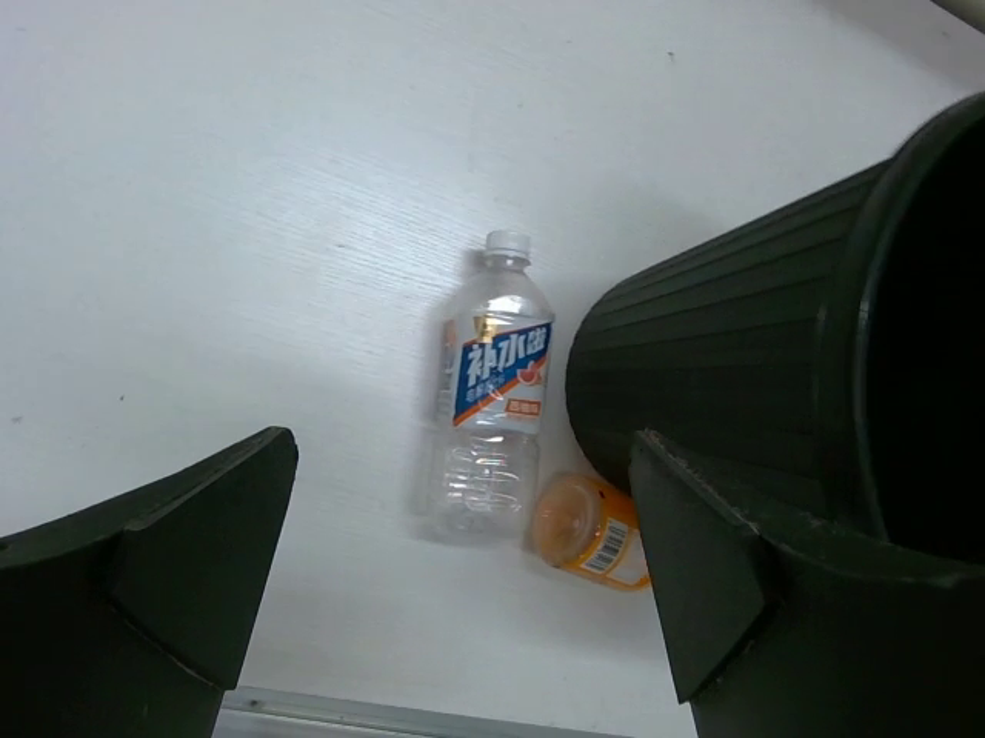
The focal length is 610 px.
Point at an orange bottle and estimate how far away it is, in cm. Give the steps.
Pixel: (587, 523)
Endpoints: (582, 575), (612, 488)
Span in the image = √((612 - 582)² + (575 - 488)²) = 92 px
True span ≈ 5.9 cm
Distance = focal length · true span / span in the image = 610 · 5.9 / 92 = 39.1 cm
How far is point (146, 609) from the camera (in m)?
0.086
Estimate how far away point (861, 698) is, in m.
0.062
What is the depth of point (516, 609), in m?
0.437
